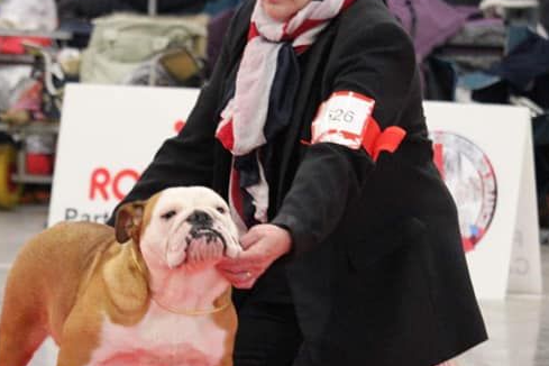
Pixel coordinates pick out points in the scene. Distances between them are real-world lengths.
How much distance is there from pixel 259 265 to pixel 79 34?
11.4 meters

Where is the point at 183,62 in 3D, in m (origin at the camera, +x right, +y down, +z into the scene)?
(-0.39, -0.52, 13.64)

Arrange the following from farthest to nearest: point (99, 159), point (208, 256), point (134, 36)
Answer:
point (134, 36) → point (99, 159) → point (208, 256)

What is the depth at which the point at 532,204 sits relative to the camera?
32.1 ft

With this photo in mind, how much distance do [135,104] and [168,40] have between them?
11.6ft

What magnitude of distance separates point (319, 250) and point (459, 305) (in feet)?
0.84

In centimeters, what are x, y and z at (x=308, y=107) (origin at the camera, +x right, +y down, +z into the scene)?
(5, -12, 508)

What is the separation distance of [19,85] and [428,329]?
32.1 feet

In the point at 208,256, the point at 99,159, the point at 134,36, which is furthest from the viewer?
the point at 134,36

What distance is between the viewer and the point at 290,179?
5.11 m

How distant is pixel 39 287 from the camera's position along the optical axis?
15.8 feet

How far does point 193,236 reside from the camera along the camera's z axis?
172 inches

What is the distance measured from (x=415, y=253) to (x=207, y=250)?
81 cm

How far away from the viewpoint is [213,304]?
4577mm

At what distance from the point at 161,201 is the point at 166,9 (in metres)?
10.8

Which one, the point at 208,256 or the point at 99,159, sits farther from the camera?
the point at 99,159

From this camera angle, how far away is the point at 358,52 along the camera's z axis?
16.3ft

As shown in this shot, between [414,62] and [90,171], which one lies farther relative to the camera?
[90,171]

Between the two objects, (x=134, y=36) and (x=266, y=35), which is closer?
(x=266, y=35)

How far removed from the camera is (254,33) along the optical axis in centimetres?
516

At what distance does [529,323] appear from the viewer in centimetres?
855

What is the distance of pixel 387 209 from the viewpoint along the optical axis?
16.8 ft

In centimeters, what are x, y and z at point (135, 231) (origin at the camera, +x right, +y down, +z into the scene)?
(-20, 7, 458)
